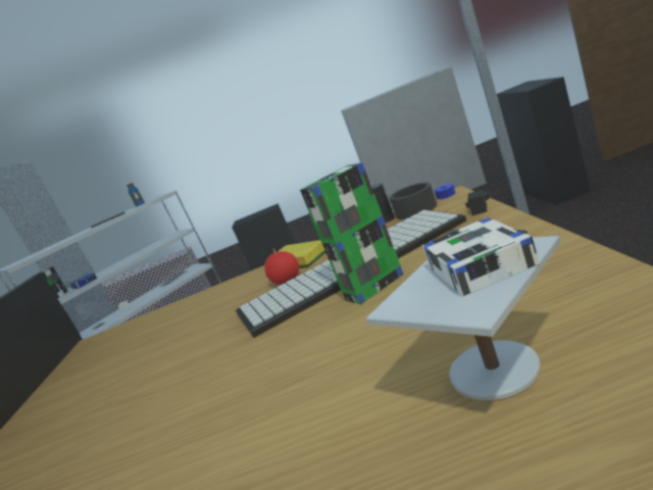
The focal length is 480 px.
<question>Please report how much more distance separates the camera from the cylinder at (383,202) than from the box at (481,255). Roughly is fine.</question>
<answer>642 mm</answer>
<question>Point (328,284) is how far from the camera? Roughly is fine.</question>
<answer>802 mm</answer>
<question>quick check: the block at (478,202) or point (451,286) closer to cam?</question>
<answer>Point (451,286)</answer>
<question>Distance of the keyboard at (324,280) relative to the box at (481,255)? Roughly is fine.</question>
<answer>449 mm</answer>
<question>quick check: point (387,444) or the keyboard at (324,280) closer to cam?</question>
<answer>Point (387,444)</answer>
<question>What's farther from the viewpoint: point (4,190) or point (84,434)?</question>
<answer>Point (4,190)</answer>
